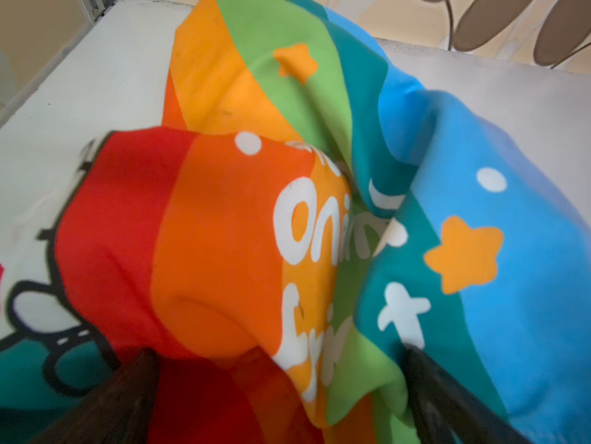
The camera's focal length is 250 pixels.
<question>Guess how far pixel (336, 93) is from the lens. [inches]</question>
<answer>Relative to the camera, pixel (336, 93) sits at a depth of 4.8 in.</answer>
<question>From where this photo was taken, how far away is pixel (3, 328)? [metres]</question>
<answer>Pixel (3, 328) has a depth from the camera of 0.066 m.</answer>
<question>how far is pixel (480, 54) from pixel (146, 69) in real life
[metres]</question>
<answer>The distance separating pixel (146, 69) and pixel (480, 54) is roughly 0.455 m.</answer>
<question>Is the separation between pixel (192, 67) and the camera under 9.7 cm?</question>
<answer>No</answer>
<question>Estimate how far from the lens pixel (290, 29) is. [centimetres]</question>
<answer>From the lens, pixel (290, 29) is about 12.6 cm away.</answer>
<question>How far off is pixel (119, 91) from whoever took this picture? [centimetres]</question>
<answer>The z-distance from the camera to pixel (119, 91) is 22.2 cm.</answer>
